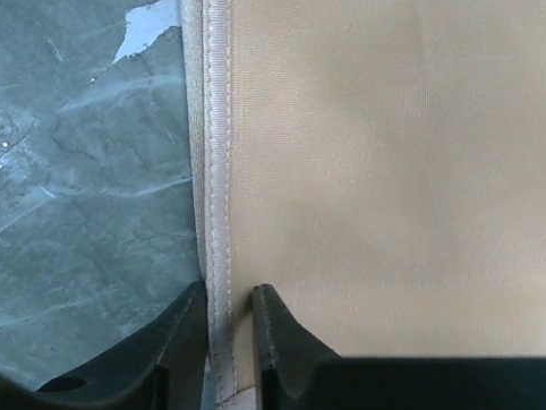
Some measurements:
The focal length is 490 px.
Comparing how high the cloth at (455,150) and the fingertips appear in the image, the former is higher.
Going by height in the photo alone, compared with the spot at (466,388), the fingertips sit higher.
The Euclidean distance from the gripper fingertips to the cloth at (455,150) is 8.5 cm.
